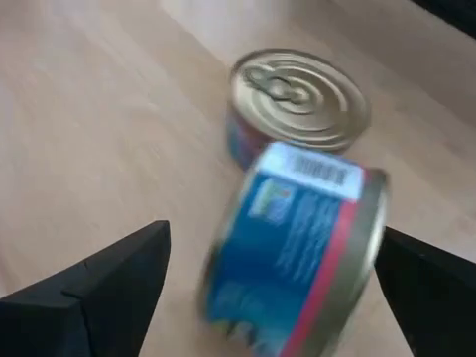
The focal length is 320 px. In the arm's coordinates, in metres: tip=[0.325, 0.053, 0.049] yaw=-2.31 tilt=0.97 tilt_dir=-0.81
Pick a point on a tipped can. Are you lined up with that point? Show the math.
Tipped can: at (297, 248)
Where the gripper would land if lowered straight down: (275, 235)
Gap right in the image ≈ 0.004 m
Gap up in the image ≈ -0.010 m
Image right, in the arm's axes = (cos(yaw), sin(yaw)) = (cos(-2.31), sin(-2.31)) = (-0.674, -0.739)
Image up, in the arm's axes = (-sin(yaw), cos(yaw)) = (0.739, -0.674)
Move = gap right × image right + gap up × image up = 0.004 × (-0.674, -0.739) + (-0.010) × (0.739, -0.674) = (-0.010, 0.004) m
Target = tip + move = (0.325, 0.053) + (-0.010, 0.004) = (0.315, 0.057) m
Length of the move = √((-0.010)² + 0.004²) = 0.011 m
Lined up (within 0.02 m)? 0.011 < 0.02, so yes
